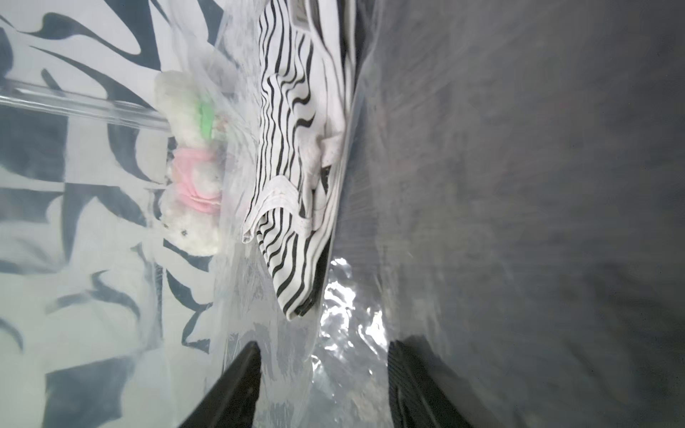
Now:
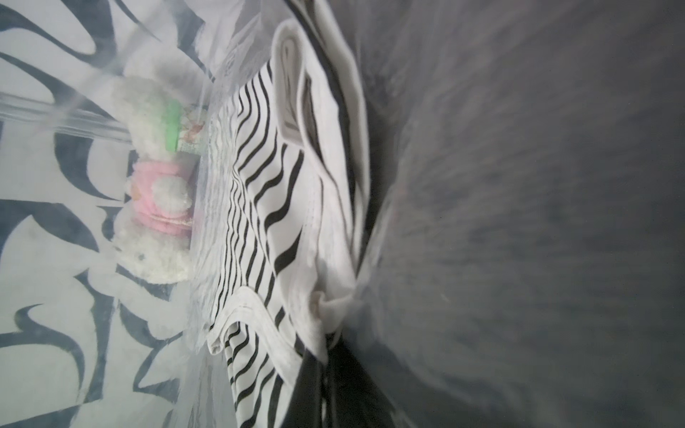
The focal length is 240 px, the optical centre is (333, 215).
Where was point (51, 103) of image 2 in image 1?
[105, 98]
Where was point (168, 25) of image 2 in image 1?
[199, 23]
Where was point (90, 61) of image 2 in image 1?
[136, 59]
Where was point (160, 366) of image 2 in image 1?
[202, 326]
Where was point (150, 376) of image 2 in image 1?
[194, 334]
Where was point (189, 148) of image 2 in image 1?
[221, 137]
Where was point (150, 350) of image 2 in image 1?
[193, 312]
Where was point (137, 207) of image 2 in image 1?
[179, 189]
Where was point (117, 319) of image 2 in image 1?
[166, 285]
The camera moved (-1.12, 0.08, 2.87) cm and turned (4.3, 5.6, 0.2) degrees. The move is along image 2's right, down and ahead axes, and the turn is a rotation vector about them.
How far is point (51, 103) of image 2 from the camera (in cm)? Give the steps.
Match in image 1: (105, 98)
Lens distortion: small, but non-square pixels can throw off triangulation
Depth ≈ 41.3 cm
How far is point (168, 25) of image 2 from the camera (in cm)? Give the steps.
Match in image 1: (199, 23)
Lens distortion: small, but non-square pixels can throw off triangulation
Depth ≈ 31.1 cm
